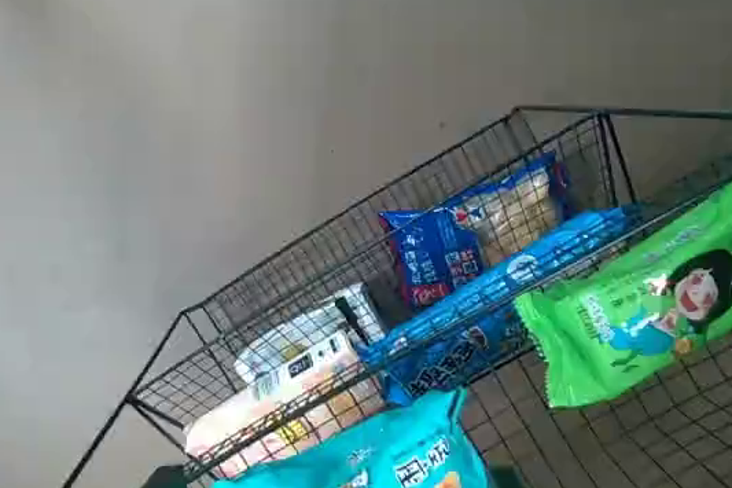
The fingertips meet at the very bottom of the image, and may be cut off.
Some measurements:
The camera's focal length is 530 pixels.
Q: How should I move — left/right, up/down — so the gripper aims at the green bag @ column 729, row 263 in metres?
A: Right: 0.145 m; up: 0.058 m
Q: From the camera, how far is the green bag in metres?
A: 0.200 m
